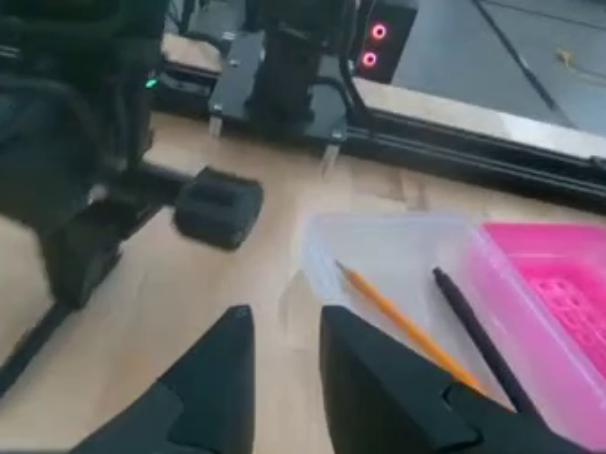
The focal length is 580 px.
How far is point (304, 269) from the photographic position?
0.397 metres

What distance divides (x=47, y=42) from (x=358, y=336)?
0.176m

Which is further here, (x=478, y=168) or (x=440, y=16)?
(x=440, y=16)

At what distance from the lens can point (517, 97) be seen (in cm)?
332.6

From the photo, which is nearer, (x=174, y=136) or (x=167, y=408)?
(x=167, y=408)

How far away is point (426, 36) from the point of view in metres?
3.824

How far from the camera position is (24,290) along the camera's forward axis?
0.319m

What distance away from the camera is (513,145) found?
0.604 m

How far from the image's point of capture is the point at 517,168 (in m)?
0.573

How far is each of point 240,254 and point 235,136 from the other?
0.531 ft

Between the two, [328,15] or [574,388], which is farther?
[328,15]

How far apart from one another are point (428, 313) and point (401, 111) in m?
0.306

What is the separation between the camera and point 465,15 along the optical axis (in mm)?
4386

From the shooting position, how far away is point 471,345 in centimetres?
38.2

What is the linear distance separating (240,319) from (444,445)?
0.045 metres

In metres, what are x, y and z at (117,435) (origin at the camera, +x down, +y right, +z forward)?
(0.022, -0.020, 0.059)

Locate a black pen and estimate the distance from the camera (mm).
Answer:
(471, 329), 388 mm

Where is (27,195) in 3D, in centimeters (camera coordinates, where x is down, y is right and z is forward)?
(-1.3, -10.9, 21.8)
